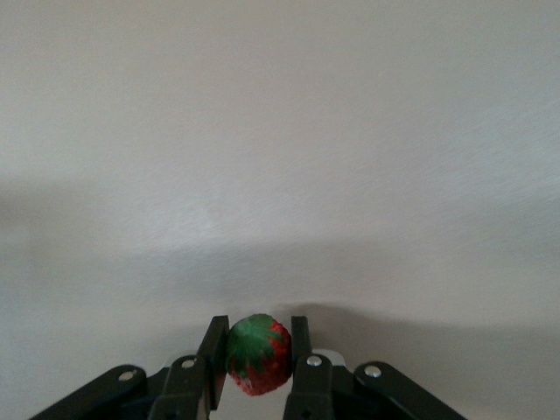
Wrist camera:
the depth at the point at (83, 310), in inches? About 8.9 inches.
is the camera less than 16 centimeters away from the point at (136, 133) no
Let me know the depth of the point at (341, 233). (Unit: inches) Roughly 6.8 inches from the viewpoint.
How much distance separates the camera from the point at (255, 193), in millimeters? Maybe 189 millimeters.
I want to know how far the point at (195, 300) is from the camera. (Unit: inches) Estimated at 7.8 inches.
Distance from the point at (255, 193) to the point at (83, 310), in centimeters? I get 14.6 centimeters.
